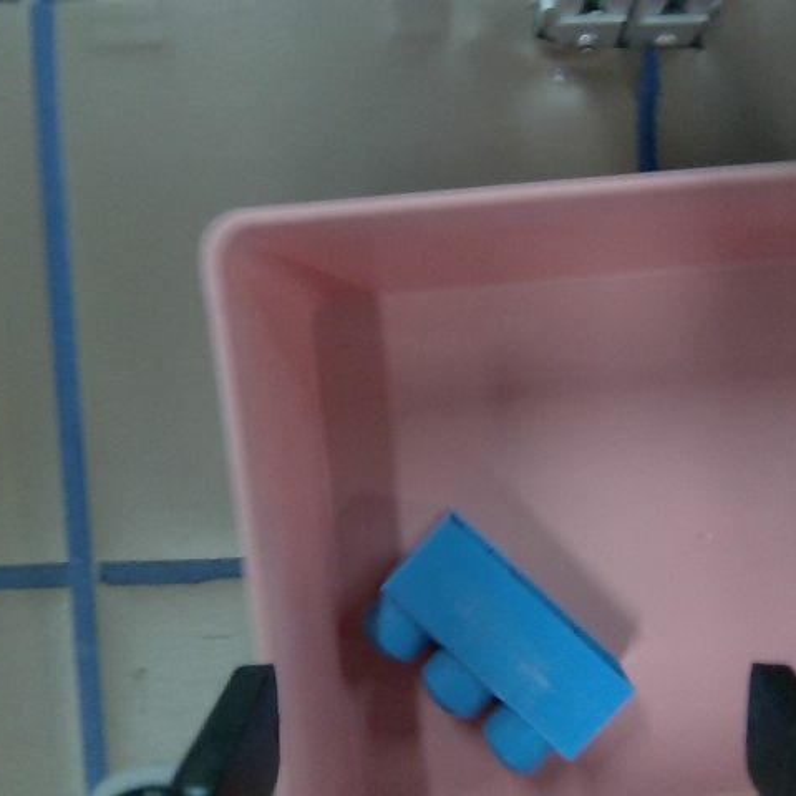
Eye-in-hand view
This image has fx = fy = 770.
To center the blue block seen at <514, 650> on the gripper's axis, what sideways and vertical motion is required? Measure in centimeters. 1.0 cm right / 5.9 cm down
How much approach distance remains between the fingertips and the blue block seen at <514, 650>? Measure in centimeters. 14.5 cm
